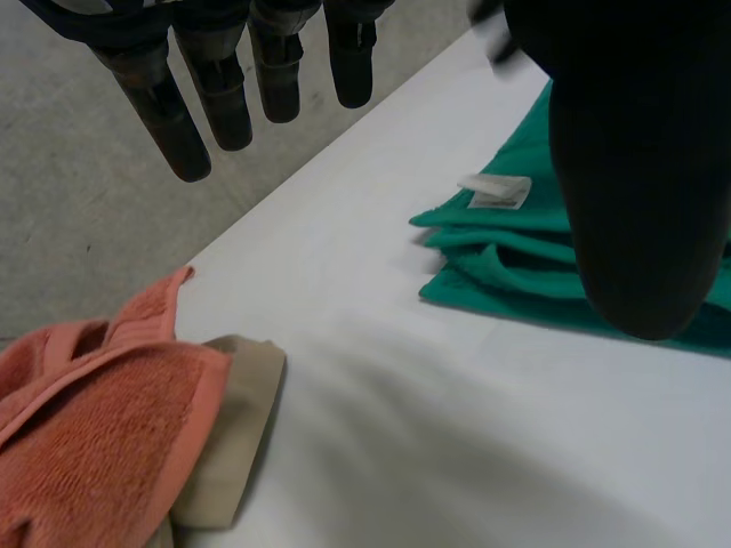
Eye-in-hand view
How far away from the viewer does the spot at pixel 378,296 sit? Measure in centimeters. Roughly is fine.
33 centimeters.
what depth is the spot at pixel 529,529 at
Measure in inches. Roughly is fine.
6 inches.
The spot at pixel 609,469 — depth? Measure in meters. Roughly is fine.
0.17 meters.
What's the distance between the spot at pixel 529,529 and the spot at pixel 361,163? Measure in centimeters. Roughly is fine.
49 centimeters.
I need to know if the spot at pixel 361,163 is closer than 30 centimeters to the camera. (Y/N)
N.
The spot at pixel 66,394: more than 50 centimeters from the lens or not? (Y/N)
N.
